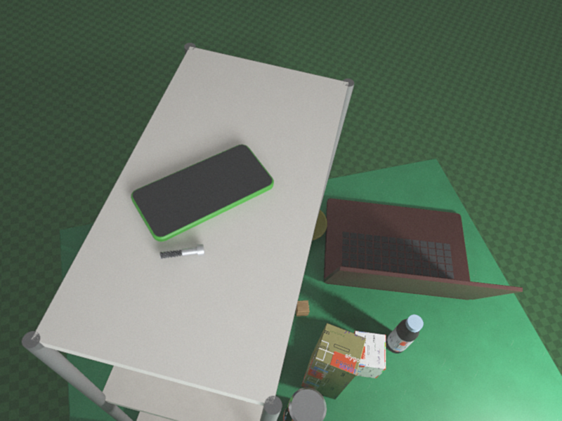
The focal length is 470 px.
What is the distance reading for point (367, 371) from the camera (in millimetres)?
944

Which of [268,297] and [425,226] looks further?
[425,226]

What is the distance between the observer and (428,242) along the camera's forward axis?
115.1 centimetres

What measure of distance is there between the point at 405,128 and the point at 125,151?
4.605 ft

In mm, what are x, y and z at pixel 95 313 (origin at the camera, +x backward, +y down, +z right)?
(-455, 99, -178)

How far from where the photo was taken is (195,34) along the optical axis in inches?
107.38

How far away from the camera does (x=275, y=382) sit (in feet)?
1.42

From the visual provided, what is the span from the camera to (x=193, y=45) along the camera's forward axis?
2.214ft

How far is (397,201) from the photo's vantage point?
4.024 ft

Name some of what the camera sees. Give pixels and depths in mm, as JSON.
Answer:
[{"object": "bottle", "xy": [404, 334], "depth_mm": 928}, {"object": "box", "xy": [372, 355], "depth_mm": 928}, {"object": "bolt", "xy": [184, 252], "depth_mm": 487}, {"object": "block", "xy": [302, 308], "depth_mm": 1020}]

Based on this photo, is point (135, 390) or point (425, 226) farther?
point (425, 226)

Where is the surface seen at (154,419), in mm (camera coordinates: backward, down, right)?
(-890, 392, -236)

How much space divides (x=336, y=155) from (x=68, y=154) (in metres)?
1.26

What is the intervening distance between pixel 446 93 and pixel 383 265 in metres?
1.84

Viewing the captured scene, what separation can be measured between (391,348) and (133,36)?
7.750ft

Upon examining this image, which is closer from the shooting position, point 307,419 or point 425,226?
point 307,419

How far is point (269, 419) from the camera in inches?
17.40

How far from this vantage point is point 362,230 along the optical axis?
1155 mm
